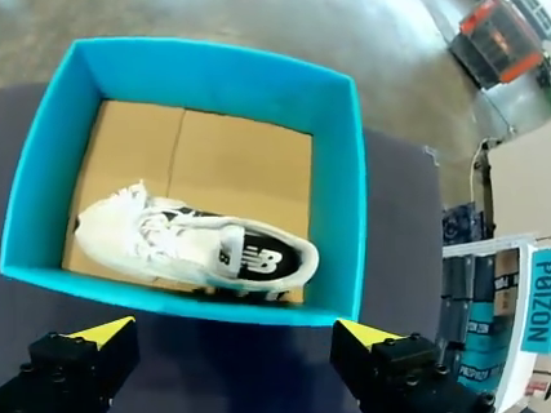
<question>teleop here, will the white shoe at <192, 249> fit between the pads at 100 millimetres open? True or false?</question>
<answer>True</answer>
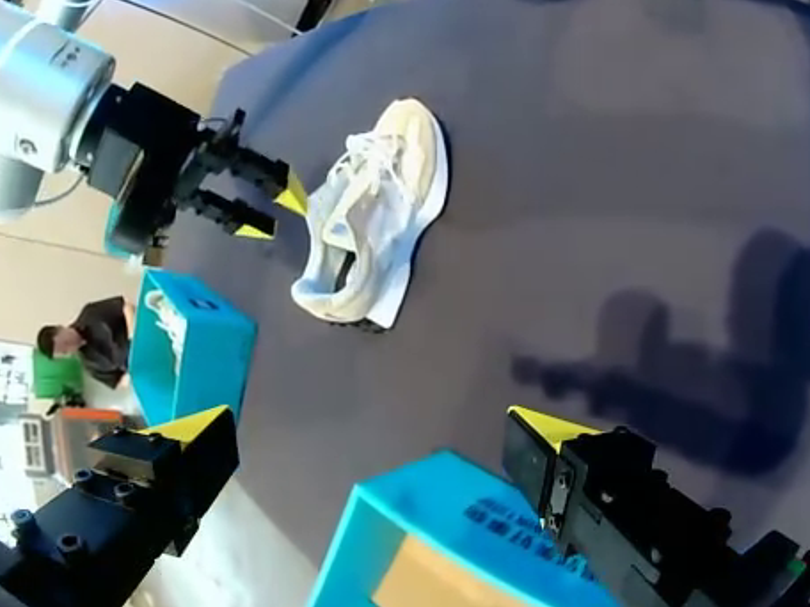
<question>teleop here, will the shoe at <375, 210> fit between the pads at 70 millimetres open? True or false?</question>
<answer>False</answer>
